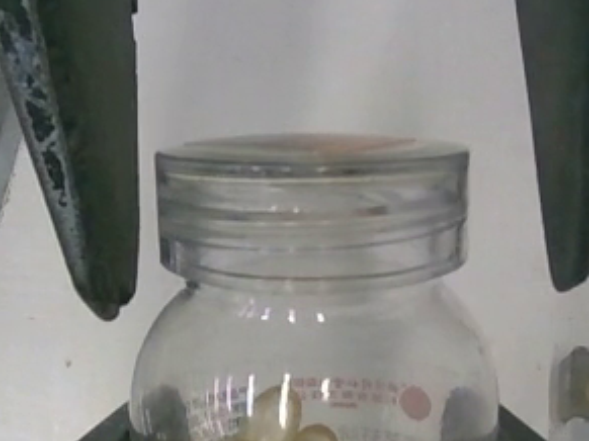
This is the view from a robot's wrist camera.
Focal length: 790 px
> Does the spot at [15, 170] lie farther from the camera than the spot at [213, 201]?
Yes
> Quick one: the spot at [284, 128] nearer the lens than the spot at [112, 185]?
No
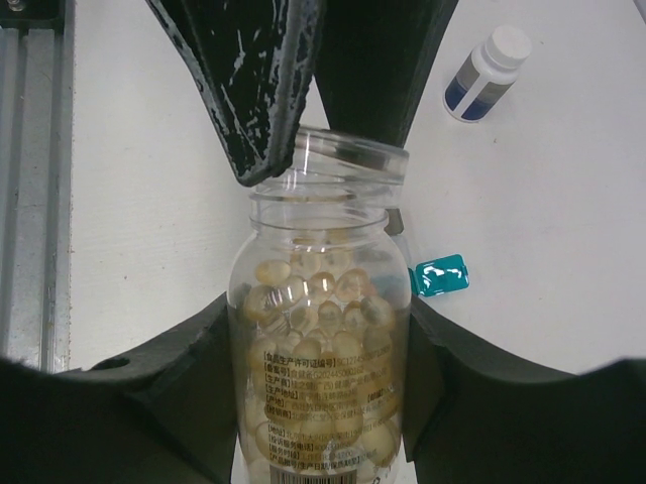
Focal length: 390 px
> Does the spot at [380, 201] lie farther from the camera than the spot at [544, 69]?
No
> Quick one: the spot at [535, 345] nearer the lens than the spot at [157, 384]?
No
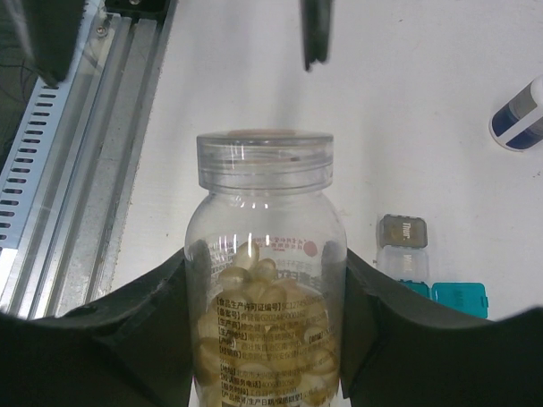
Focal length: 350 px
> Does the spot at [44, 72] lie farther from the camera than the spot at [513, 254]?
No
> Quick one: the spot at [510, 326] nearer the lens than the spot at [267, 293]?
Yes
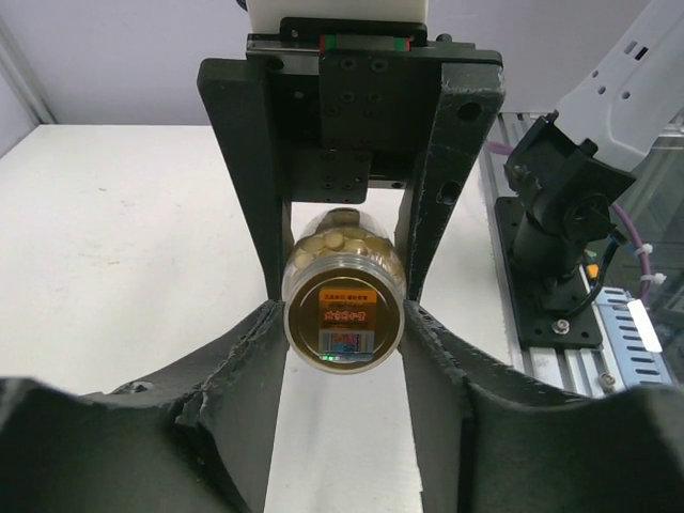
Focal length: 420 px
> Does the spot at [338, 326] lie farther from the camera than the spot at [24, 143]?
No
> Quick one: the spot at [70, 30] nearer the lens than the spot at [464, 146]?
No
